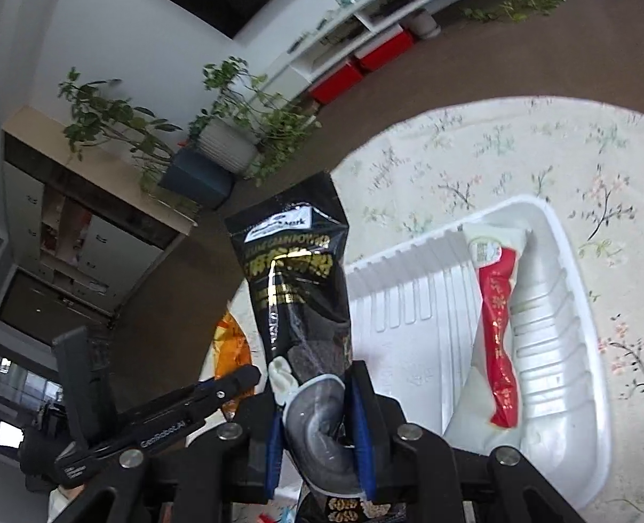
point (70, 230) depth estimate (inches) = 121
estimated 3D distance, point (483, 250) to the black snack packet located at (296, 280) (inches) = 5
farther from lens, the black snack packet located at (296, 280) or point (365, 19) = point (365, 19)
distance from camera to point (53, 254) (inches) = 140
